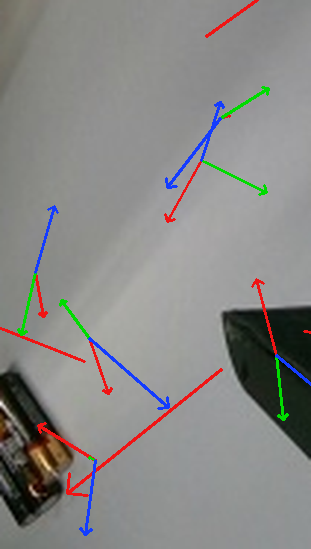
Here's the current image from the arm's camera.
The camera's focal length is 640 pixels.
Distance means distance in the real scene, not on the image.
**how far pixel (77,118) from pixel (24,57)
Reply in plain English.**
Just about 1.6 inches.

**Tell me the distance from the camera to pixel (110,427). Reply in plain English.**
About 10.6 inches from the camera.

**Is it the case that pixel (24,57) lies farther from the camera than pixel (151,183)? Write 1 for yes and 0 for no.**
1

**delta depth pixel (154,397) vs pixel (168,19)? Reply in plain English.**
1.9 inches farther.

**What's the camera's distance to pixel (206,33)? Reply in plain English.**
Looks like 7.3 inches.

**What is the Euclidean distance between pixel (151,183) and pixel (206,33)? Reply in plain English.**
About 2.2 inches apart.

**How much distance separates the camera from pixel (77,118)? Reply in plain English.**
9.4 inches or so.

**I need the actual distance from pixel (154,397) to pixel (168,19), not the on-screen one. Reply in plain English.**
Estimated: 5.3 inches.

